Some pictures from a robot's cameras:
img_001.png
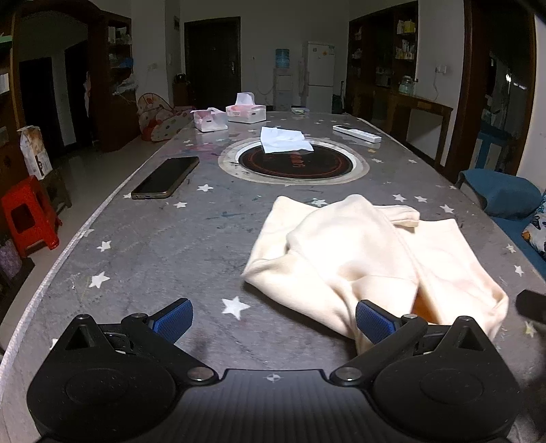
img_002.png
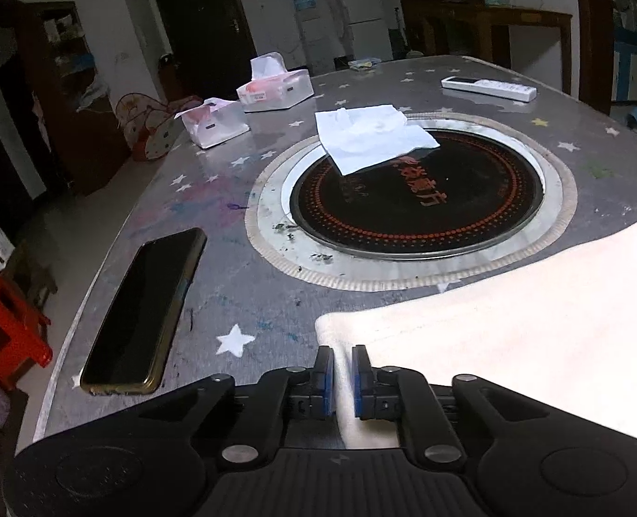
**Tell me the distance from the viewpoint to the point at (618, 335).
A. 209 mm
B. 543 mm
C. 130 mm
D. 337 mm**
C.

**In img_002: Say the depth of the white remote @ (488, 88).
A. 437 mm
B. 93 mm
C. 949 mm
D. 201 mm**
A.

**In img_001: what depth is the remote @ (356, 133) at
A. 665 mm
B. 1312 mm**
A.

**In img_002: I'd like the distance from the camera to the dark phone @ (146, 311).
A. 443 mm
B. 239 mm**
B.

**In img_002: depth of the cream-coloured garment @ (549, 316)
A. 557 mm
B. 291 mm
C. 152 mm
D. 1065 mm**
C.

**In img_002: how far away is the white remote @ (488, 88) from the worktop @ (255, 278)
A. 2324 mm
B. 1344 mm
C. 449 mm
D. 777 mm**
C.

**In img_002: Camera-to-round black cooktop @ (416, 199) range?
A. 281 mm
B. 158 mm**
A.

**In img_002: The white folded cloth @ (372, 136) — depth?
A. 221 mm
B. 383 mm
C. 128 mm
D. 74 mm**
B.

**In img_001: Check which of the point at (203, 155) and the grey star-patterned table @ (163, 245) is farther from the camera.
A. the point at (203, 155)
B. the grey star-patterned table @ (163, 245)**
A.

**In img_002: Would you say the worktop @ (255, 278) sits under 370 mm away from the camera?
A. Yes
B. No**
A.

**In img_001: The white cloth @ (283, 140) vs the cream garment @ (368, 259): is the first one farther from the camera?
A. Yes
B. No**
A.

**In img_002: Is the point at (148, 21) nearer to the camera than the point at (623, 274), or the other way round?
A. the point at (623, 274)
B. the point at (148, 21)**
A.

